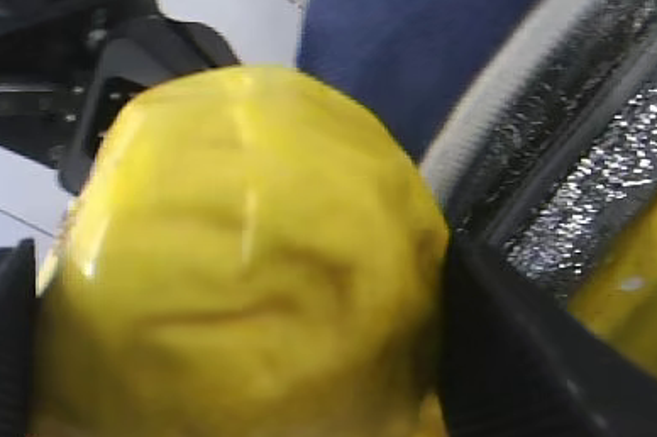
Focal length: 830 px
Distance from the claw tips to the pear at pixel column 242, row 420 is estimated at 23 mm.
